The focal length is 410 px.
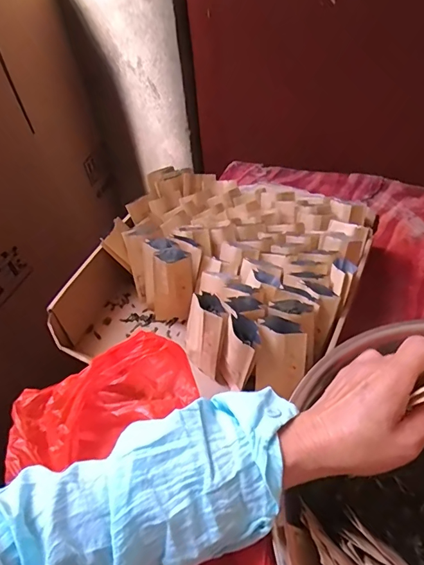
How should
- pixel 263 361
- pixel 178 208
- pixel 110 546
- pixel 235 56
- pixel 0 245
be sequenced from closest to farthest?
pixel 110 546
pixel 263 361
pixel 178 208
pixel 235 56
pixel 0 245

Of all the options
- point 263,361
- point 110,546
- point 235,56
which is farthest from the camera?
point 235,56

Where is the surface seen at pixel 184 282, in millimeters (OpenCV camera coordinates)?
(-35, 0, 511)

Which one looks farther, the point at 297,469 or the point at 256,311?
the point at 256,311

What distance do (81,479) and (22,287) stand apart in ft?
2.023

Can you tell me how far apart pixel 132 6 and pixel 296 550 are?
796 mm

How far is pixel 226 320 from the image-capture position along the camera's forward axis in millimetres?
431

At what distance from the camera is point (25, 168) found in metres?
0.827

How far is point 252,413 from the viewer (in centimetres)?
32.5

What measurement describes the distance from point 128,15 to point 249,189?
1.308 feet

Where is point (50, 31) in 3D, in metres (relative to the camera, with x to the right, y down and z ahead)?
(-0.338, -0.525, 0.866)

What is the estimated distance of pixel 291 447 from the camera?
0.993ft

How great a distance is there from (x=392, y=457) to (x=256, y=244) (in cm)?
28.6

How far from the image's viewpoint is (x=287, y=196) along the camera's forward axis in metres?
0.570

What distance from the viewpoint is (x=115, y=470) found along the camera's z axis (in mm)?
295

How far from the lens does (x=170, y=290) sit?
51.9 cm

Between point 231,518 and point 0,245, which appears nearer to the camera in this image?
point 231,518

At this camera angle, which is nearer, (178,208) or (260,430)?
(260,430)

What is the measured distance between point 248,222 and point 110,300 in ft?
0.730

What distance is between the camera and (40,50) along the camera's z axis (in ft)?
2.897

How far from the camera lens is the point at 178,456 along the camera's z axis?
30.2 cm

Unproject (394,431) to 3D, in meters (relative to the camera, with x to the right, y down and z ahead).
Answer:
(0.129, 0.105, 0.292)

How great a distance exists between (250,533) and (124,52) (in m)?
0.800
